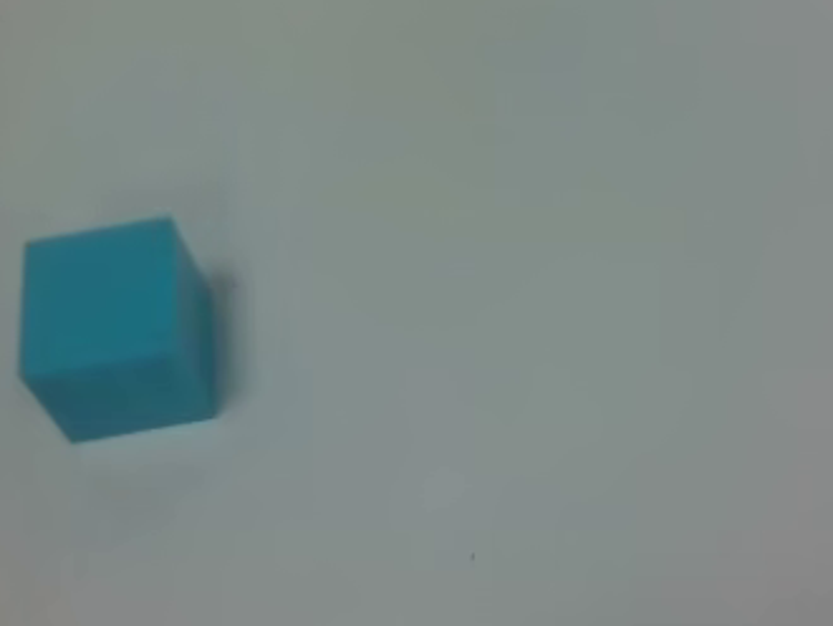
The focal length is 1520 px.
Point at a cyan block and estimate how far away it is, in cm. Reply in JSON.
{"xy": [119, 349], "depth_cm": 38.6}
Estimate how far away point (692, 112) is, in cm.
45.1
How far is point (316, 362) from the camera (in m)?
0.423
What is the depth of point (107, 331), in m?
0.389
